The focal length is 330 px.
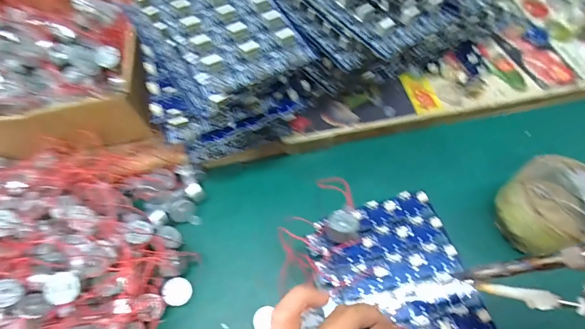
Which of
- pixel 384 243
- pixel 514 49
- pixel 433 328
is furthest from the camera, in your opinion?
pixel 514 49

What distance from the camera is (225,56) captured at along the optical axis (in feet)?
0.869

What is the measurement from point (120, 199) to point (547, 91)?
1.530ft

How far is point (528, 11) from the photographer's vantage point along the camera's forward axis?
0.446 m

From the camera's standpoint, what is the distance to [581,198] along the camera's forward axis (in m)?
0.318

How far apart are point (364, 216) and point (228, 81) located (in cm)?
15.6

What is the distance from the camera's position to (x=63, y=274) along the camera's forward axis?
0.261 meters

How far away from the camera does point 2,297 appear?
0.258 metres

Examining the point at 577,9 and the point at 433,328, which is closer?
the point at 433,328

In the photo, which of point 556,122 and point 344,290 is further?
point 556,122

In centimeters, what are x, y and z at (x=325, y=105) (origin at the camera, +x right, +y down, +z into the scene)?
(3.8, -6.7, 37.7)

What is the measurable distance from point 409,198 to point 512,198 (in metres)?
0.094

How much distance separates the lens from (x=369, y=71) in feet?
1.222

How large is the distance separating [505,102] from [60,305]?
46.1cm

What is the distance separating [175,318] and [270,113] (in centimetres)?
19.6

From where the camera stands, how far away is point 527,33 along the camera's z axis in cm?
41.0

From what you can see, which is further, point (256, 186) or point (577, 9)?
point (577, 9)

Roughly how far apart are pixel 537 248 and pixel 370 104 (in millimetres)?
208

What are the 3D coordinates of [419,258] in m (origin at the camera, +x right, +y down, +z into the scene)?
(0.100, 0.074, 0.265)

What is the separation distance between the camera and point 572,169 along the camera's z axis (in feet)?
1.012

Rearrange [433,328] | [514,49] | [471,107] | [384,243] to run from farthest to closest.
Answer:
[514,49]
[471,107]
[384,243]
[433,328]

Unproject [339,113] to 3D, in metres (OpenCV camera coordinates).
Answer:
(0.051, -0.056, 0.367)

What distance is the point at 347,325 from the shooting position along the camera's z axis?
184 millimetres
